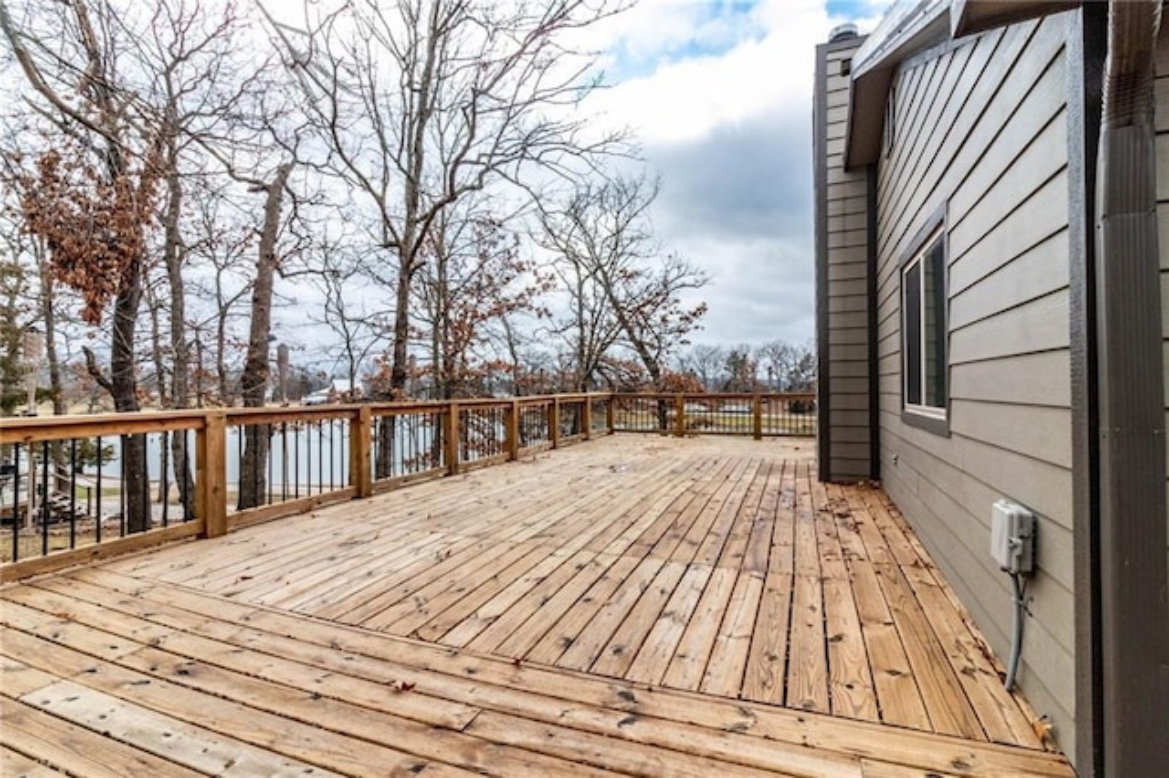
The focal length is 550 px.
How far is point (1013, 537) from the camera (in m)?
1.720
